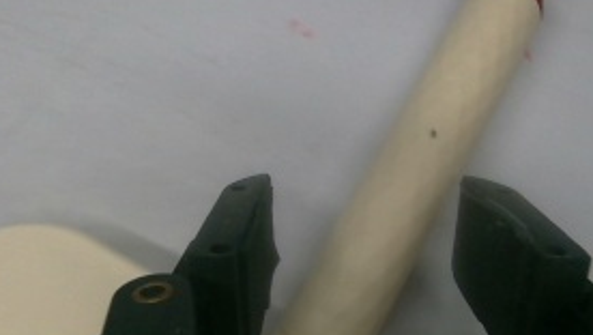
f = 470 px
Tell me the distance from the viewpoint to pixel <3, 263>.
0.122 metres.

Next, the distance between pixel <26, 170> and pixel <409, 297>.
0.112 metres.

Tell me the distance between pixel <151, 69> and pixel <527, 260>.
0.125 metres.

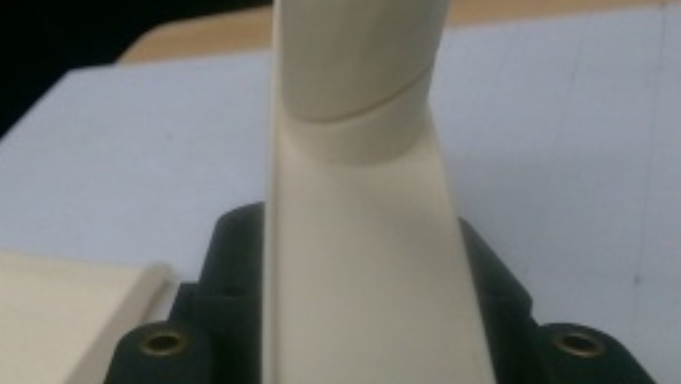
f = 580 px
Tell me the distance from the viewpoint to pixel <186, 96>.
0.346 metres.

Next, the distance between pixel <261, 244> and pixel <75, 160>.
0.282 metres.

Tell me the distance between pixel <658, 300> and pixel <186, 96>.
0.271 metres.

